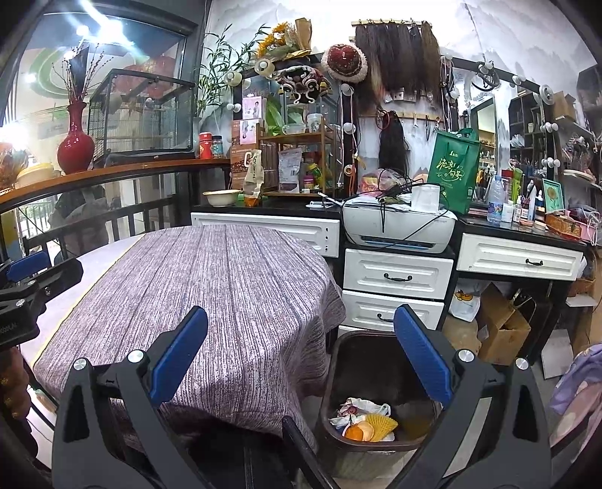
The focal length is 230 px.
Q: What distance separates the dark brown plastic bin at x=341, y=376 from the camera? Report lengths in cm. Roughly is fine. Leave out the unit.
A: 52
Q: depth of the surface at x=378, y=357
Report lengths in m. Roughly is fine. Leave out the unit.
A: 0.51
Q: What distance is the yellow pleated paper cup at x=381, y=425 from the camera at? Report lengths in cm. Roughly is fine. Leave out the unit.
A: 42
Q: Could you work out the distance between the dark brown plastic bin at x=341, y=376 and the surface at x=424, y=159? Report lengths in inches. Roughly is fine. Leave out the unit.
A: 42
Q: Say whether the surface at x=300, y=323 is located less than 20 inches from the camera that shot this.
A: Yes.
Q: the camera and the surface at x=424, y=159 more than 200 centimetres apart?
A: No.
